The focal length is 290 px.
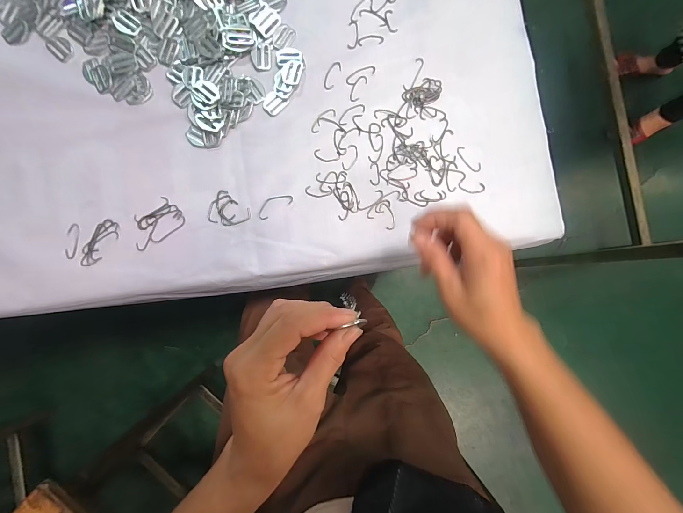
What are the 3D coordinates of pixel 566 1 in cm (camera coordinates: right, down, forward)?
(87.8, -99.0, 114.4)

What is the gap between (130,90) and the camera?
1.164 feet

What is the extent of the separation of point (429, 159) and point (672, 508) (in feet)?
1.199

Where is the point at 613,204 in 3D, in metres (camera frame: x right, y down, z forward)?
(1.039, -0.197, 1.123)

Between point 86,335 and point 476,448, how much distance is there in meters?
1.507

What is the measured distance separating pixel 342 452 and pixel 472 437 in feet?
2.985

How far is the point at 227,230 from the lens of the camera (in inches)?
13.71

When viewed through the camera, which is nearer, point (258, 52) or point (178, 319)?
point (258, 52)

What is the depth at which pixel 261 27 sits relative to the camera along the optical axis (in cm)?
36.3

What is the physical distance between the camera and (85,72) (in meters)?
0.355

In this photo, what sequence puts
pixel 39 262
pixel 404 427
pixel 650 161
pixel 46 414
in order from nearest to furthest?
pixel 39 262 → pixel 404 427 → pixel 46 414 → pixel 650 161

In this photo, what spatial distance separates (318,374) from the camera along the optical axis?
188mm

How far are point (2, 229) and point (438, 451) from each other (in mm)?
606

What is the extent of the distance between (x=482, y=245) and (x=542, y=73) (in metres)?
1.492

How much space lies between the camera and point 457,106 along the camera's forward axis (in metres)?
0.371

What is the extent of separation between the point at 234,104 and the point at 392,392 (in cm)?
49.4

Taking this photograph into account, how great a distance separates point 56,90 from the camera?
35.4 cm

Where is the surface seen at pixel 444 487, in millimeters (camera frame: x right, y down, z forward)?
(98, 218, 277)

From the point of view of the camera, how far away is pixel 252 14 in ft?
1.185

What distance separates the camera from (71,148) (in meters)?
0.355

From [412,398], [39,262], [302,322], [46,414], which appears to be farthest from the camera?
[46,414]

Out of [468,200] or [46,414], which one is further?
[46,414]

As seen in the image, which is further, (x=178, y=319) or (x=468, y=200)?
(x=178, y=319)
